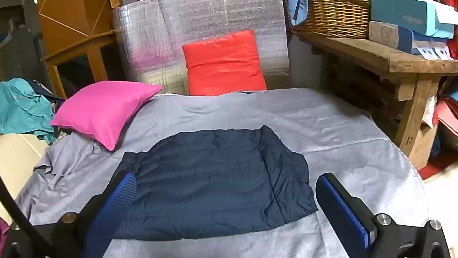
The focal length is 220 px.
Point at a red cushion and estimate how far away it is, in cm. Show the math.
Position in the image: (223, 65)
Opposite edges: (187, 70), (258, 59)
Size in the image = sqrt((258 - 187)^2 + (70 - 59)^2) = 72 px
True size ≈ 37.8 cm
Distance from the camera = focal length * true size / size in the image = 220 * 37.8 / 72 = 115.5 cm
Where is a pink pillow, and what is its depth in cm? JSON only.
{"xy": [100, 109], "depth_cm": 71.7}
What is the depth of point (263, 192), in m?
0.40
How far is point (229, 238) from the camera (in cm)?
35.9
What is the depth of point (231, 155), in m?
0.50
